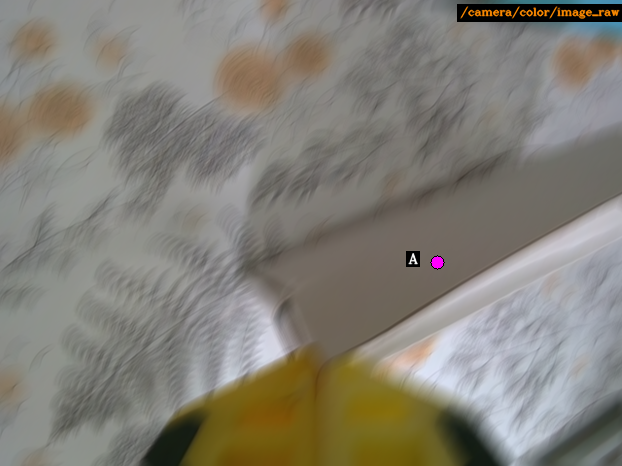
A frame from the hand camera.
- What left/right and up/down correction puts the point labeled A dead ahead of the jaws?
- The offset is 1.5in to the right and 0.4in up.
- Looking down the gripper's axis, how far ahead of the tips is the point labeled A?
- 1.4in forward.
